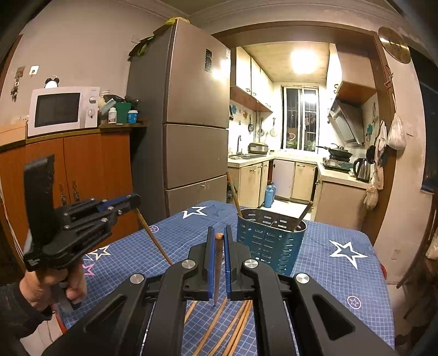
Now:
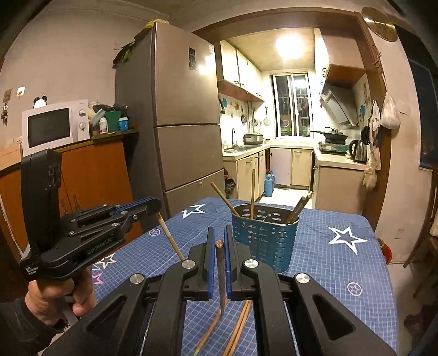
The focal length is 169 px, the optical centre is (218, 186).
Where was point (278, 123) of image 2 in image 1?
[284, 135]
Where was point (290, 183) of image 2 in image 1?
[290, 196]
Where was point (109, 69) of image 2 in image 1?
[124, 61]
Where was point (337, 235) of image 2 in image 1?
[338, 248]
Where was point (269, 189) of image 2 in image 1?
[268, 200]
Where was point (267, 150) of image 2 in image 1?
[271, 161]
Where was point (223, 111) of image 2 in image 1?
[231, 118]
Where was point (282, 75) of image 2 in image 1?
[293, 88]
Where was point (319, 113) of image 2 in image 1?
[325, 129]
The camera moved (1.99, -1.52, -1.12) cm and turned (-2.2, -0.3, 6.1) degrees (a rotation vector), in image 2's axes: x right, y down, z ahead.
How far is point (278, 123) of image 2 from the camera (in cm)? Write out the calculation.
Same point in image 1: (284, 135)
Lens distortion: too large to triangulate
Estimated depth: about 310.8 cm
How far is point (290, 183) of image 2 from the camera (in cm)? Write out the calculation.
Same point in image 1: (290, 196)
Lens distortion: too large to triangulate
Estimated depth: about 282.7 cm
